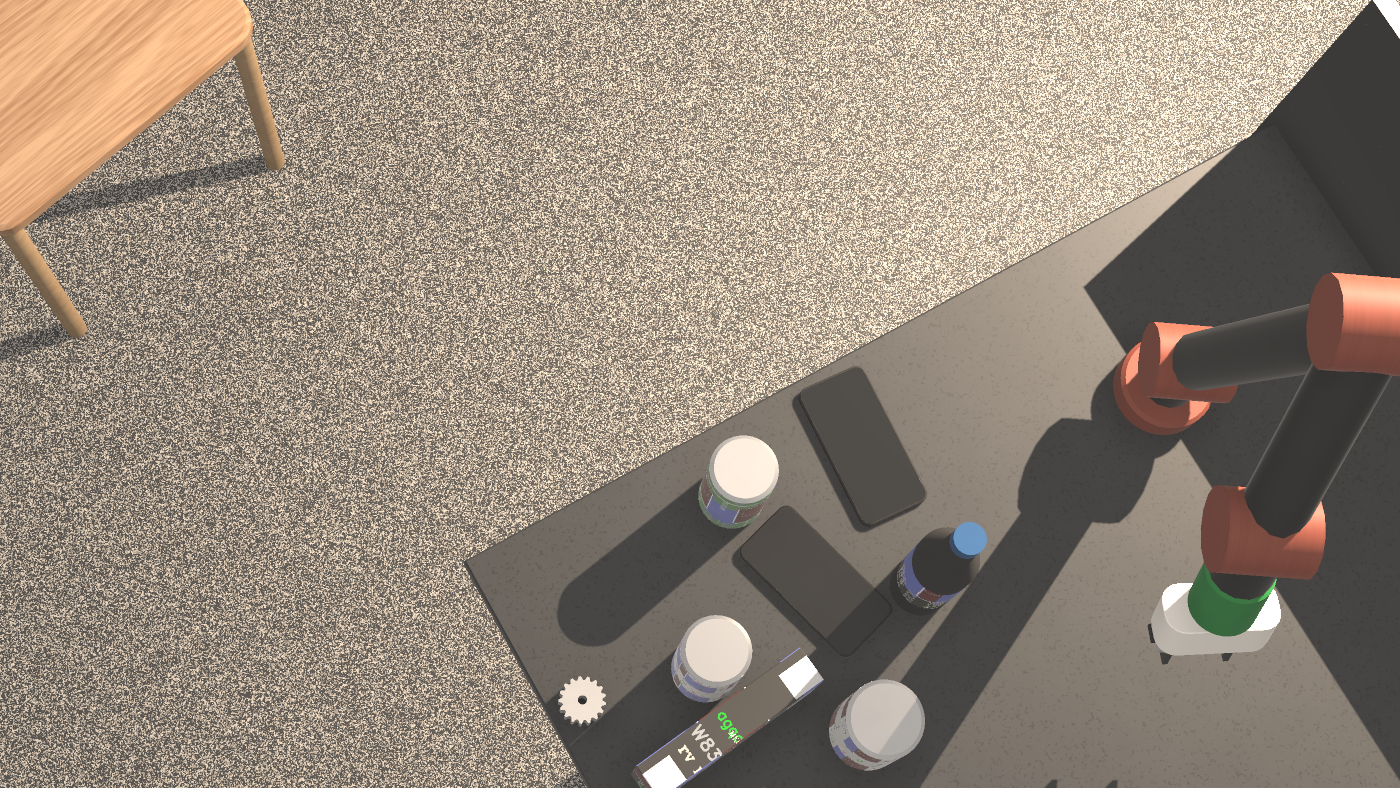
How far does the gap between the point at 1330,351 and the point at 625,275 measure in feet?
5.350

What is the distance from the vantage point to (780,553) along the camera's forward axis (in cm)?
202.0

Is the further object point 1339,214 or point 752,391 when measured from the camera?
point 752,391

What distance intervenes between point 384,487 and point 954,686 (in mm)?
1176

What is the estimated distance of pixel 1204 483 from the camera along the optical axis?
2089 millimetres

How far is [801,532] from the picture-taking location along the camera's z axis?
6.652 ft

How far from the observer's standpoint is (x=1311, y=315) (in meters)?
1.589

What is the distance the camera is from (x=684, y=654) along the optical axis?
1871mm

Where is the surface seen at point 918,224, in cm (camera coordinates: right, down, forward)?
(33.4, -25.9, 312.4)

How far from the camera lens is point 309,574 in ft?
9.497

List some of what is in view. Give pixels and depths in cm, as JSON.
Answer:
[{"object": "can", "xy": [738, 481], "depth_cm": 191.8}]

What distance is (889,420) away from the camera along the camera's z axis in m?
2.068

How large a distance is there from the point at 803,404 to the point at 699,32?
125.6cm

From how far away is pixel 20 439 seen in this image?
9.544ft

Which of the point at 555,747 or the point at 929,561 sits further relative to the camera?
the point at 555,747

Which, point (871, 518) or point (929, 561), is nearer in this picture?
point (929, 561)

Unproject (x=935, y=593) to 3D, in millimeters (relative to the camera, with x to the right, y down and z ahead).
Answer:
(220, 187, 1913)

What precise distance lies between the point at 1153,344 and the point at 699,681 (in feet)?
1.835
